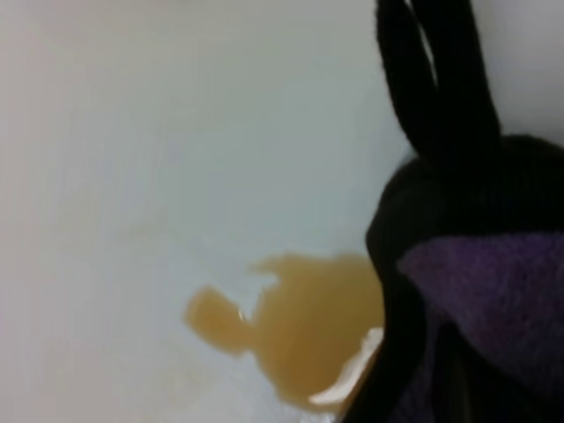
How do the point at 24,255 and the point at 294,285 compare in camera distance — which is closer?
the point at 294,285

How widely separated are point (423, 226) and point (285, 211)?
3.5cm

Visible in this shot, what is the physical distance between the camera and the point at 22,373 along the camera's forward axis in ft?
0.577

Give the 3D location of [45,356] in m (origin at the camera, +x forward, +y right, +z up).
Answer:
(0.172, -0.074, -0.045)

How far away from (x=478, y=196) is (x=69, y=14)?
0.392ft

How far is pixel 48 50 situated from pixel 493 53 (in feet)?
0.391

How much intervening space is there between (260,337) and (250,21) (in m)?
0.084

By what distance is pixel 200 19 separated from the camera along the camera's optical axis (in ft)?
0.458

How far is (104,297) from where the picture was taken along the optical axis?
0.161 m

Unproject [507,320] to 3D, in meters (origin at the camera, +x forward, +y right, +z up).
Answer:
(0.111, 0.047, -0.021)

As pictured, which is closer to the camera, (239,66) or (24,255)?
(239,66)

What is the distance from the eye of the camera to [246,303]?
148 mm

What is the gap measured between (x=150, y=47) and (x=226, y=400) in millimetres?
101

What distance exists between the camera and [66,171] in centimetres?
15.9

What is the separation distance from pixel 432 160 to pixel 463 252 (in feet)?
0.074

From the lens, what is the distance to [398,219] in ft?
0.422

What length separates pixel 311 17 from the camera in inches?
5.16

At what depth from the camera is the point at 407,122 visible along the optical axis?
4.98 inches

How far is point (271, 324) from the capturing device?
0.146 metres

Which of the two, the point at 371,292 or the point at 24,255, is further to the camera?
the point at 24,255

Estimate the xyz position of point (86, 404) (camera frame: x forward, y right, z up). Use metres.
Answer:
(0.170, -0.060, -0.059)
